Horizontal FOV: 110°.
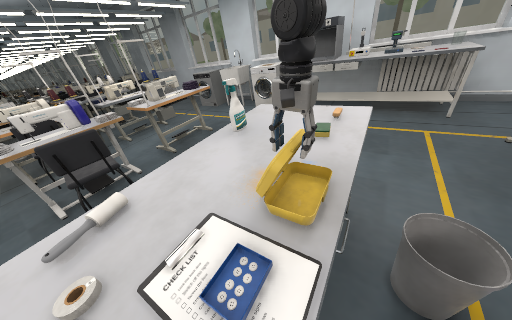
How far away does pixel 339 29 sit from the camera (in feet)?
9.334

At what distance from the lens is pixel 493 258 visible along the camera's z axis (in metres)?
0.751

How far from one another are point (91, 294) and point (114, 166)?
1.691m

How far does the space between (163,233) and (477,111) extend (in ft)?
13.287

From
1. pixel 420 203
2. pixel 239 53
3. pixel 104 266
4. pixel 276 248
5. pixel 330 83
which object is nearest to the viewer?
pixel 276 248

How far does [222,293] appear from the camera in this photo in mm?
342

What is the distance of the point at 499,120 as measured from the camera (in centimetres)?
227.9

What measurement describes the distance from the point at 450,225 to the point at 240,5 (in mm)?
4915

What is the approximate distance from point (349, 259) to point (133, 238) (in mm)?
1229

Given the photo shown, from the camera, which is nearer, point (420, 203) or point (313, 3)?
point (313, 3)

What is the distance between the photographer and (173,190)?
0.649 m

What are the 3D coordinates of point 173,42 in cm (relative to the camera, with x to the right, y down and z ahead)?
(-246.2, -350.7, 541.8)

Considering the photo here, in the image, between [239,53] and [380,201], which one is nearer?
[380,201]

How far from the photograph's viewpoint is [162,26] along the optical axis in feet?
17.453

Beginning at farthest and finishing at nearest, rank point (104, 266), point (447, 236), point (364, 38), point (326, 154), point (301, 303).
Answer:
point (364, 38) → point (447, 236) → point (326, 154) → point (104, 266) → point (301, 303)

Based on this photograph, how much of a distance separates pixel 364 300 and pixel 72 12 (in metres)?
6.131

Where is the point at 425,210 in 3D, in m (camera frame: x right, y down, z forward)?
(1.289, 0.384, 1.381)

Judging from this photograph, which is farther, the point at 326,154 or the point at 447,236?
the point at 447,236

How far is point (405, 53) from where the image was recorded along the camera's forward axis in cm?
243.7

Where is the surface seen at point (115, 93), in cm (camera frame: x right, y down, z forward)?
(-263.7, -124.8, 340.7)

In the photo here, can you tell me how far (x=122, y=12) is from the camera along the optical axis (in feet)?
13.825

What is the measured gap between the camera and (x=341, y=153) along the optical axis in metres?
0.688

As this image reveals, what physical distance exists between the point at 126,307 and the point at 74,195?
9.140 feet
